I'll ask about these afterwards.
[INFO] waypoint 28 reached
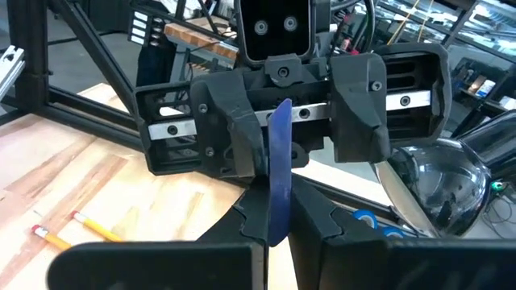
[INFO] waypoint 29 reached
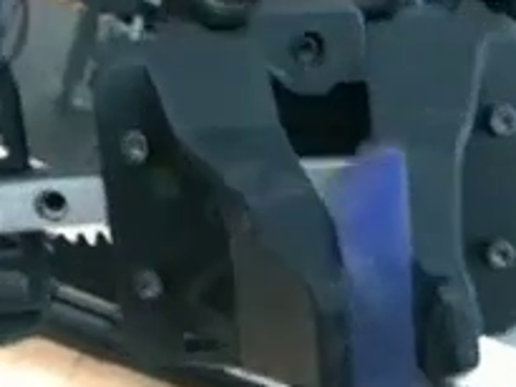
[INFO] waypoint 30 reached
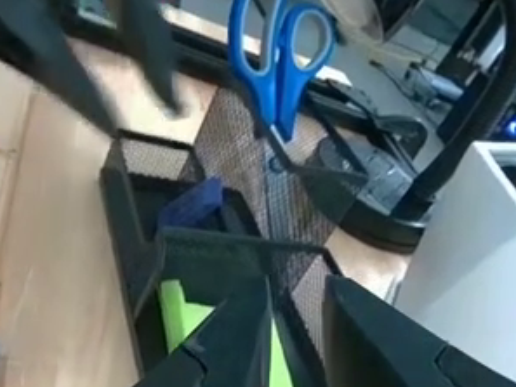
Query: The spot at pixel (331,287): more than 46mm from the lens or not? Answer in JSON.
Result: {"answer": true}
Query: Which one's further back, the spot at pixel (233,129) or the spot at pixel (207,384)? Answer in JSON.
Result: {"answer": "spot at pixel (233,129)"}
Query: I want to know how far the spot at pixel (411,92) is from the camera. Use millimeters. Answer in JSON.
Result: {"answer_mm": 3908}
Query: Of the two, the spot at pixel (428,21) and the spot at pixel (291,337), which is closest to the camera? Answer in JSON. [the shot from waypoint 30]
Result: {"answer": "spot at pixel (291,337)"}
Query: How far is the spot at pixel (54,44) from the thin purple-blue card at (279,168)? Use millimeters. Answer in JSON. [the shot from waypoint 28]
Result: {"answer_mm": 3314}
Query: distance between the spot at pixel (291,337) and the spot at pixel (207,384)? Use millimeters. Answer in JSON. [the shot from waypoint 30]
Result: {"answer_mm": 262}
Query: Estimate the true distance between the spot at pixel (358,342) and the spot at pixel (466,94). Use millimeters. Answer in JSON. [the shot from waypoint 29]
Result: {"answer_mm": 63}
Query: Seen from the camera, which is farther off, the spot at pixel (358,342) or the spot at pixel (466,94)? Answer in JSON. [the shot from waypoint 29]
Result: {"answer": "spot at pixel (466,94)"}
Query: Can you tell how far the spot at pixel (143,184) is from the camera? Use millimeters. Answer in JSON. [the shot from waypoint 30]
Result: {"answer_mm": 364}
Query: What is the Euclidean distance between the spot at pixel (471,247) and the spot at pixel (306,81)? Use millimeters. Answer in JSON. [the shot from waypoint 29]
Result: {"answer_mm": 43}
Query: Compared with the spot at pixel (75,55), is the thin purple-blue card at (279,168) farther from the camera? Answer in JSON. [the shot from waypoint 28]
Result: {"answer": false}
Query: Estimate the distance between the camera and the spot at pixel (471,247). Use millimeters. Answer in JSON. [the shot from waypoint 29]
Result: {"answer_mm": 146}
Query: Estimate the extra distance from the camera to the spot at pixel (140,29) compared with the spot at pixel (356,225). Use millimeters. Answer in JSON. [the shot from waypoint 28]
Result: {"answer_mm": 1388}
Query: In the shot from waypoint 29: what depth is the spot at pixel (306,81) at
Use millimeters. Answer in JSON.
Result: {"answer_mm": 152}
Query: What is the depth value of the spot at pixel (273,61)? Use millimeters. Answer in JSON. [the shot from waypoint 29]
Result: {"answer_mm": 153}
